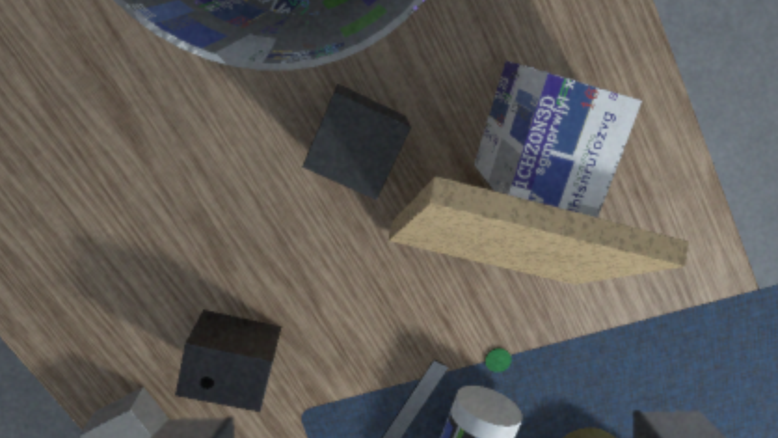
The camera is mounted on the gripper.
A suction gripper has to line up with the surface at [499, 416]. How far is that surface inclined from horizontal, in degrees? 89
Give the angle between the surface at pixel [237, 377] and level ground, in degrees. 0
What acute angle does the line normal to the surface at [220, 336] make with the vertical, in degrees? 90
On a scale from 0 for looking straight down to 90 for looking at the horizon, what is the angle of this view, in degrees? 17
